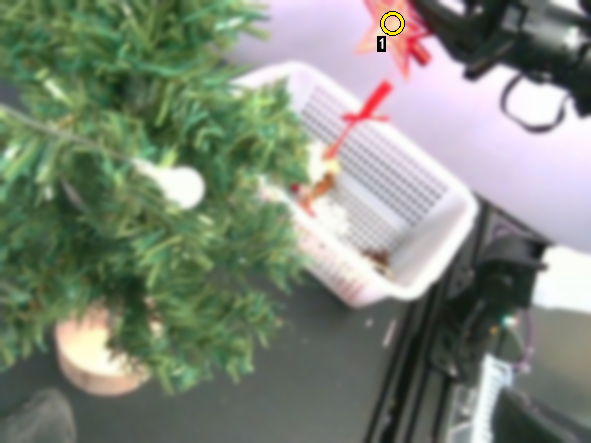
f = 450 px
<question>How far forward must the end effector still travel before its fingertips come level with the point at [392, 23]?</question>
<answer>Something like 356 millimeters.</answer>
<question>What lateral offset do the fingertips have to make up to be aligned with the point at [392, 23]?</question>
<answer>My estimate is 87 millimeters to the right.</answer>
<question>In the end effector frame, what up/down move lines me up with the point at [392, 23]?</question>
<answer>Around 89 millimeters up, I think.</answer>
